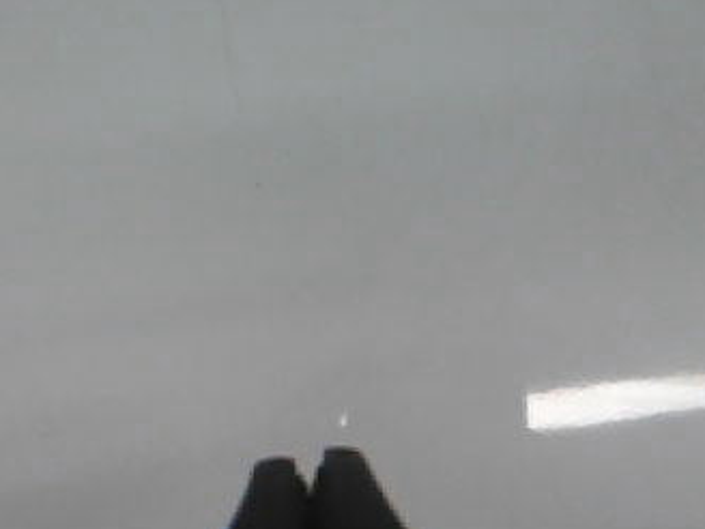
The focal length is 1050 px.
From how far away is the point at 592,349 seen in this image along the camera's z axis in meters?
0.202

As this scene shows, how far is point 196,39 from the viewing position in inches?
8.15

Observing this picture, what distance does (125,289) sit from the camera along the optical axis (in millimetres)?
209

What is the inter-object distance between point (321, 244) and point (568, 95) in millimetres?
55

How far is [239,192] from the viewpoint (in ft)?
0.679

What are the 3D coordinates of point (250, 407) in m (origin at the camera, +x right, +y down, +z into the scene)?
(-0.020, 0.028, 0.207)

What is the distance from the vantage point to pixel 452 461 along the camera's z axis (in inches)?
8.04

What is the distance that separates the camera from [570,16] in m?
0.201

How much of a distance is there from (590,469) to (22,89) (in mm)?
134

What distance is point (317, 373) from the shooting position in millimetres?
206

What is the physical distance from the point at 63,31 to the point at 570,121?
0.102m

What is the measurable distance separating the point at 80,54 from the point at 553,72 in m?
0.093

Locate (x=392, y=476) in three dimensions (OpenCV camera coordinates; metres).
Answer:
(0.008, 0.041, 0.205)

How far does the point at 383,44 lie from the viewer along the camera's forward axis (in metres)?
0.204

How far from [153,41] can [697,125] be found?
0.106 meters

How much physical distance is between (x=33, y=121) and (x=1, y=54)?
15 millimetres

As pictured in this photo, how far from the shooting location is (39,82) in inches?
8.25

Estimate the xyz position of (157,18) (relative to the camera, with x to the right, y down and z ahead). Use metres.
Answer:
(-0.039, -0.049, 0.207)
